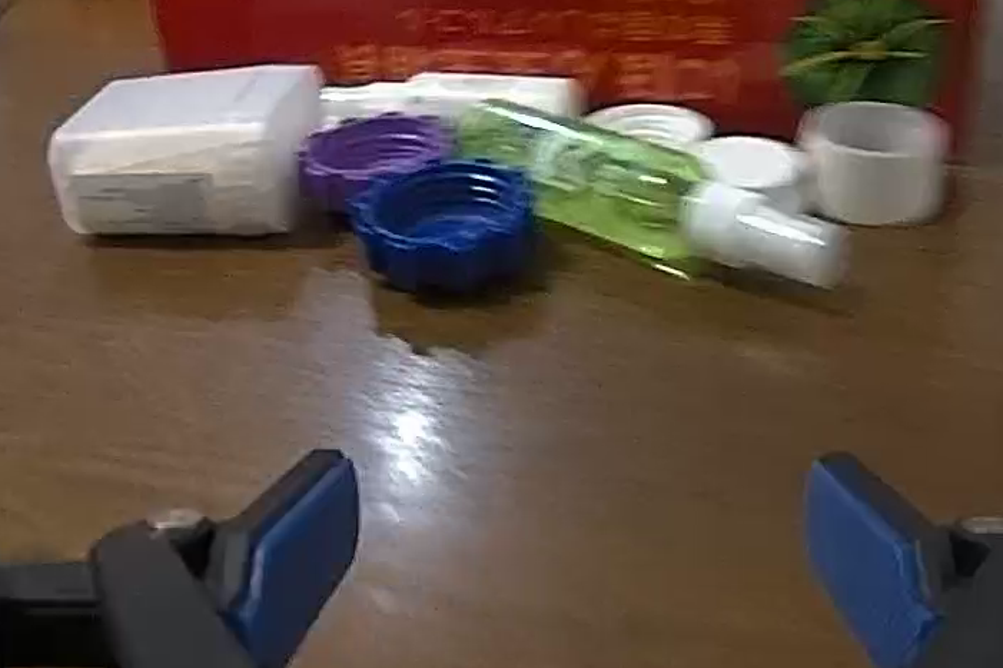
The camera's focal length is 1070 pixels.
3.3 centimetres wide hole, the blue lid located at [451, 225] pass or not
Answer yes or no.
no
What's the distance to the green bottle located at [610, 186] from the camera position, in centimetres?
30.7 centimetres
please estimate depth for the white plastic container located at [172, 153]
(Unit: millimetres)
320 millimetres
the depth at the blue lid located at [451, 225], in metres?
0.311 metres
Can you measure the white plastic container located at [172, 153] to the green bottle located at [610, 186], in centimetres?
13.9 centimetres
